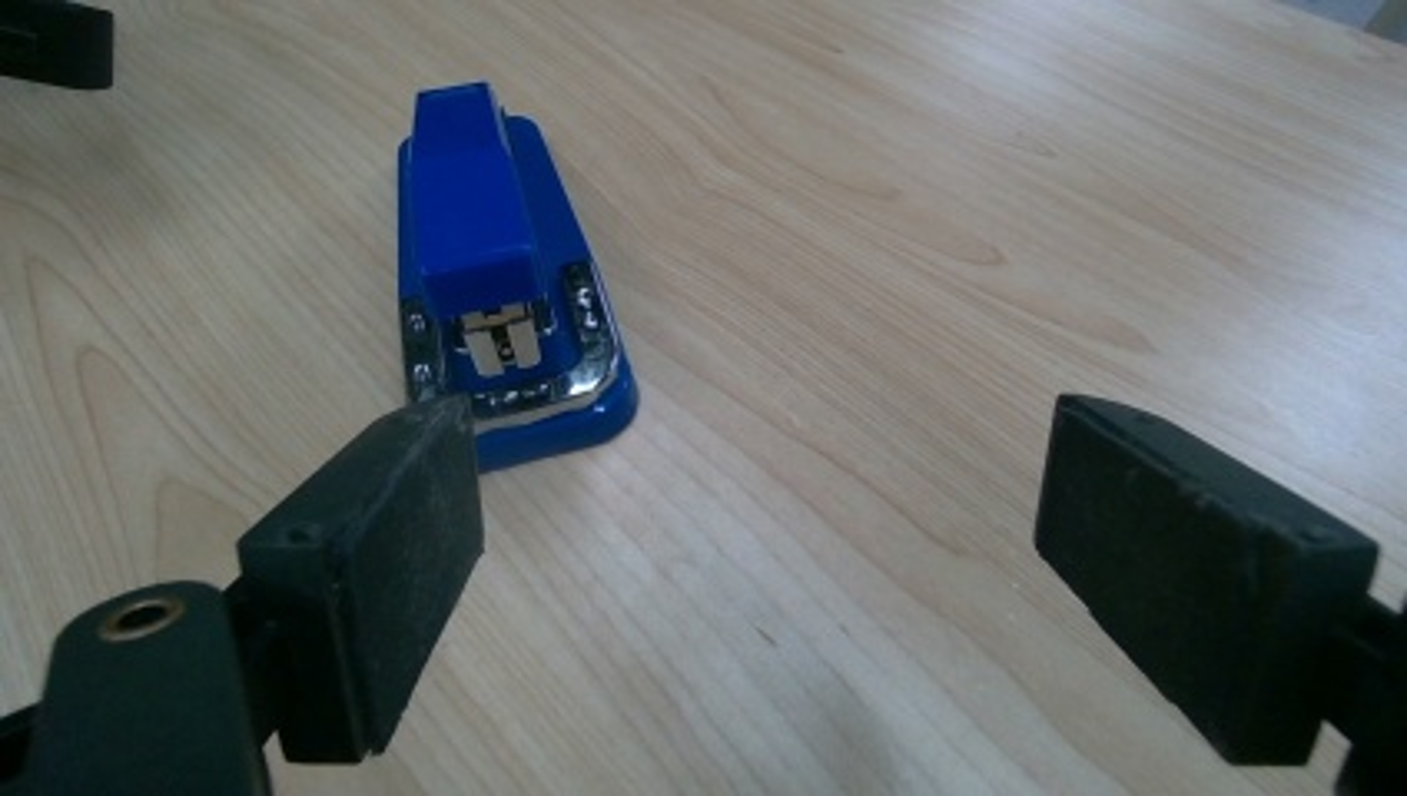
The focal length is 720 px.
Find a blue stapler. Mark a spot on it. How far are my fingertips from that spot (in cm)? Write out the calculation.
Where the fingertips would meet: at (758, 452), depth ≈ 11.2 cm
Blue stapler: at (509, 336), depth ≈ 16.2 cm
Forward = object depth - fingertip depth = 16.2 - 11.2 = 5.0 cm
Right of the fingertips ≈ -5.2 cm
Down from the fingertips ≈ -2.2 cm
Straight-line distance = √(forward² + right² + down²) = √(5.0² + (-5.2)² + (-2.2)²) = 7.5 cm
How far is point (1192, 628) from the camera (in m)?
0.07
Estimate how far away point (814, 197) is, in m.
0.24
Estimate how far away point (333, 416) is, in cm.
19.0
